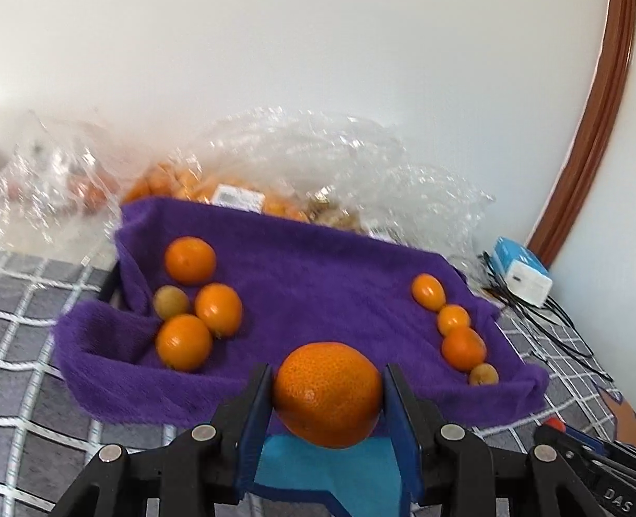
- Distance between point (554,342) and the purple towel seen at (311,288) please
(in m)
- 0.373 meters
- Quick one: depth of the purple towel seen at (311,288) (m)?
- 0.287 meters
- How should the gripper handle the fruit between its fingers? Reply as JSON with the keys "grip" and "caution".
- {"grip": "gentle but steady, with a finger on each side", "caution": "avoid squeezing hard, as the fruit could bruise or split"}
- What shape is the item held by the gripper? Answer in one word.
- Round
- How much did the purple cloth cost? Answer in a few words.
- Can't tell from the photo.
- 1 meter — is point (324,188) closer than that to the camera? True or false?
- True
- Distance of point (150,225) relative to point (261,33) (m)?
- 0.301 meters
